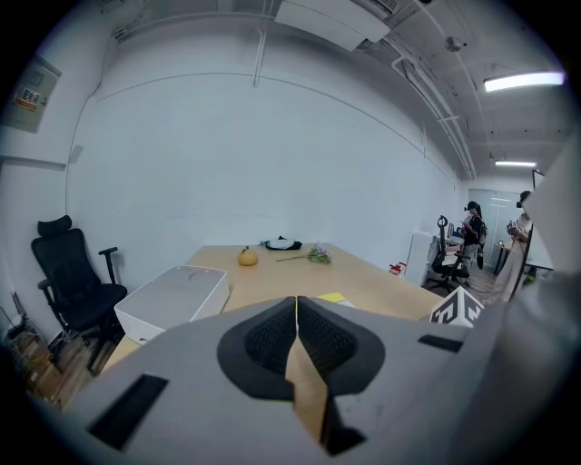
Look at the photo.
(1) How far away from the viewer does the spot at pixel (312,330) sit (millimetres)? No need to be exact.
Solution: 85 mm
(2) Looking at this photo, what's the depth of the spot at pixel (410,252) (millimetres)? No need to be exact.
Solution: 1772 mm
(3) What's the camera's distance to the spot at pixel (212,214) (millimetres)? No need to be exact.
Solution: 864 mm
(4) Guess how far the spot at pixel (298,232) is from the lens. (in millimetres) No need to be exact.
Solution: 1096 mm
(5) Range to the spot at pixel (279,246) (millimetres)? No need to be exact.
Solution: 907 mm
